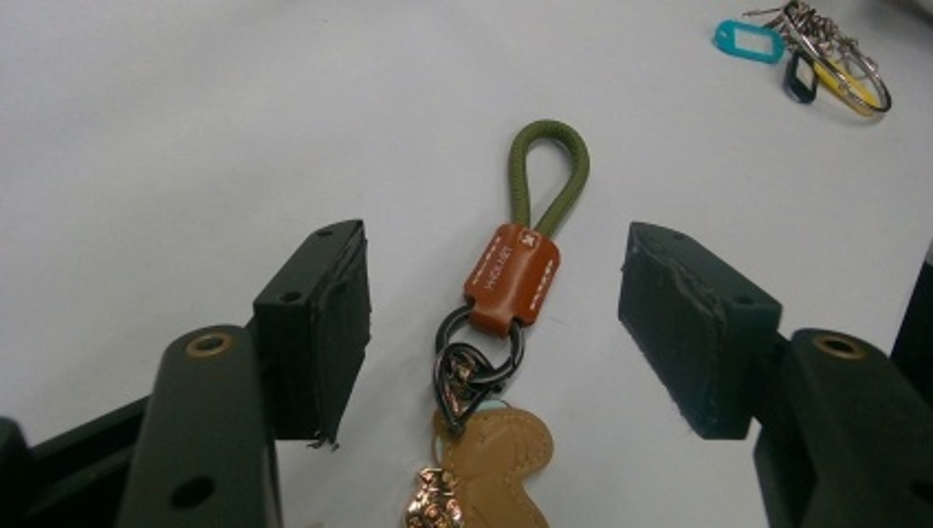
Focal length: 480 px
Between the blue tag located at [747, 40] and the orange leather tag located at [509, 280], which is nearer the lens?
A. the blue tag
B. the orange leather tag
B.
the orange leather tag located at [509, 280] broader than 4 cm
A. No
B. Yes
A.
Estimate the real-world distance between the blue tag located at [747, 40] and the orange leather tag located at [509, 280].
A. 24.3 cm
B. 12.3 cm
A.
